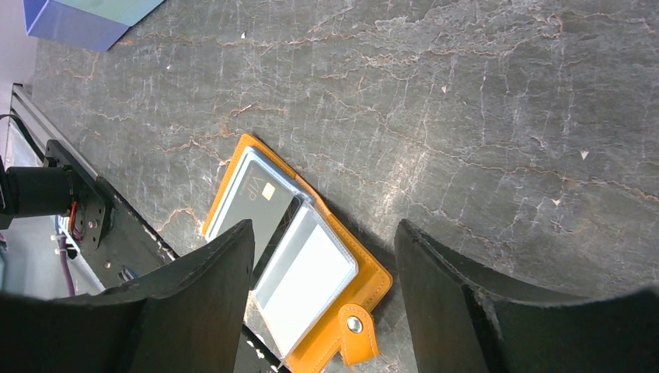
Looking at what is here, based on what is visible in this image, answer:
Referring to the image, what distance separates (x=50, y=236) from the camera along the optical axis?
0.51 meters

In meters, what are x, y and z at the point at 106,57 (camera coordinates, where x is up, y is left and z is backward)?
(0.155, 0.263, -0.396)

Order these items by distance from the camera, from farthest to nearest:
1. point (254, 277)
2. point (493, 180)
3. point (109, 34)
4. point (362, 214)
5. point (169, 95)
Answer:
1. point (109, 34)
2. point (169, 95)
3. point (254, 277)
4. point (362, 214)
5. point (493, 180)

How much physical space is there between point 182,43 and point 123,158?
15.6 centimetres

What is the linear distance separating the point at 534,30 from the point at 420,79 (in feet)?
0.19

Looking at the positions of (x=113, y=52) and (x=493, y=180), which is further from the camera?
(x=113, y=52)

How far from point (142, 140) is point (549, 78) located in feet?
1.19

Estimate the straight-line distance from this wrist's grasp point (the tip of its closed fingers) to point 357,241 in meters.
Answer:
0.06

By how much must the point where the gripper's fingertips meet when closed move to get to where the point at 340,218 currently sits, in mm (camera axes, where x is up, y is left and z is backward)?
(-4, -10, -72)

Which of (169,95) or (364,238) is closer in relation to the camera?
(364,238)

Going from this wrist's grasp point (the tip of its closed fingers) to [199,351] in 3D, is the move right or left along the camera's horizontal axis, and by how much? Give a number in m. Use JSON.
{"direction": "left", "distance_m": 0.031}

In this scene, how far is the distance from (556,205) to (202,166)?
0.867ft

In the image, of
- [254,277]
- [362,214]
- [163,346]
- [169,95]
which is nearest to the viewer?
[163,346]

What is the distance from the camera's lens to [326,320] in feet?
0.68

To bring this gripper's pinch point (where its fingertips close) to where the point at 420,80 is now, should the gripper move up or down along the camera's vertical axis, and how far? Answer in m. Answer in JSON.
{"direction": "up", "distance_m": 0.077}

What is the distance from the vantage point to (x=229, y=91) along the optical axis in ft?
0.91

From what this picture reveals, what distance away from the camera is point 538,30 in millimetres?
157

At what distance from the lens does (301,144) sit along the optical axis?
237 mm

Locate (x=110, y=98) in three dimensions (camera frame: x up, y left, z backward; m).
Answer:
(0.106, 0.256, -0.393)

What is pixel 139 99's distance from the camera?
14.09 inches

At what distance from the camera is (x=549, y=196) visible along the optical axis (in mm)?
157

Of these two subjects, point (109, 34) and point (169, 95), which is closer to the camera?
point (169, 95)

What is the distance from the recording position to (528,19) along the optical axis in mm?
159

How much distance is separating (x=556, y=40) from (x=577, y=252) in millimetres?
98

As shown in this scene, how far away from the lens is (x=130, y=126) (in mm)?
371

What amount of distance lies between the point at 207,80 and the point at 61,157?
12.40 inches

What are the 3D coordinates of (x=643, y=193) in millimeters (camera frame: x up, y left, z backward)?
(-3, -131, -139)
